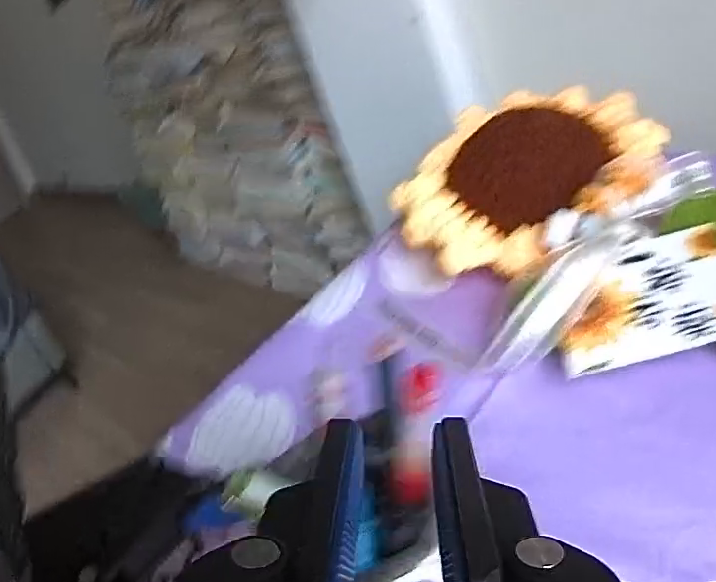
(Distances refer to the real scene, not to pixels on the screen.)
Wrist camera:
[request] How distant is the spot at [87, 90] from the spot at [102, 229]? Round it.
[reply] 23 inches
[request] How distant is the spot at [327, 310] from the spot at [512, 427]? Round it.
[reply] 7 inches
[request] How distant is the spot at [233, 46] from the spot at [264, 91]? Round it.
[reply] 4 inches
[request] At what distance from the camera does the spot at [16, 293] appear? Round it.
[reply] 52 inches
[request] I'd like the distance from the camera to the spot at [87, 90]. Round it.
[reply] 90 inches
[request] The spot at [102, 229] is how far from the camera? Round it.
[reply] 94 inches
